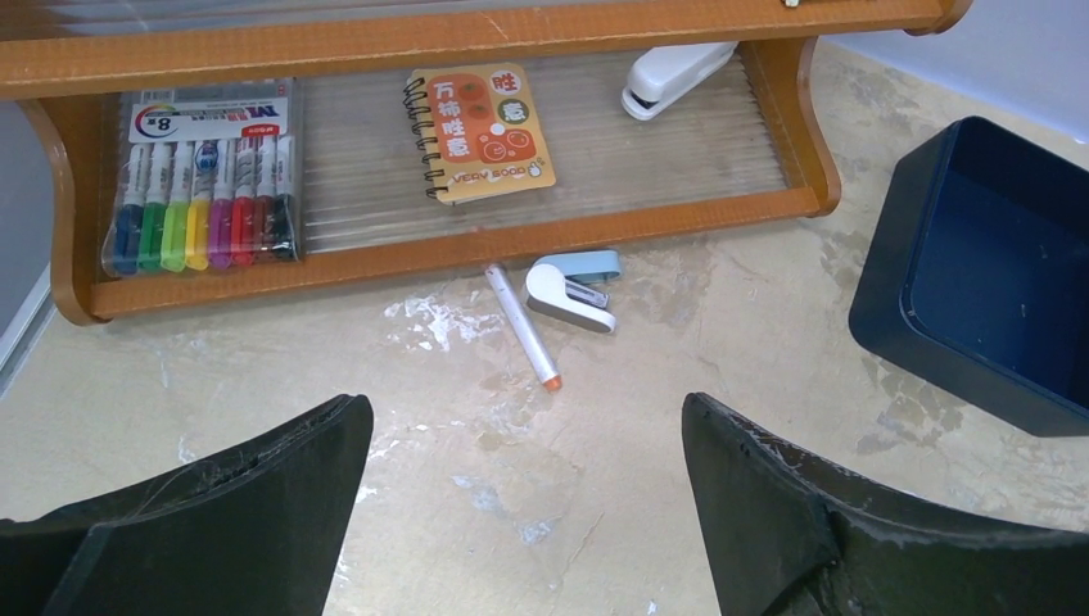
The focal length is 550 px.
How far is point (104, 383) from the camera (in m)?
0.33
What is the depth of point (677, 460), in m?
0.37
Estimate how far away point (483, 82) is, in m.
0.39
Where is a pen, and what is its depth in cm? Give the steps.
Pixel: (546, 371)
Edges: (491, 266), (557, 391)
Size in the image = √((557 − 491)² + (391 − 266)²) = 141 px
Physical size ≈ 9.4 cm
Depth = focal length × physical size ÷ size in the image = 550 × 9.4 ÷ 141 = 36.7 cm
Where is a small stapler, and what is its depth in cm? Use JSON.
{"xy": [670, 69], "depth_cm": 37.5}
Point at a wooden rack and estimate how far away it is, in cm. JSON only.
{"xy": [66, 71], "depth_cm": 21.0}
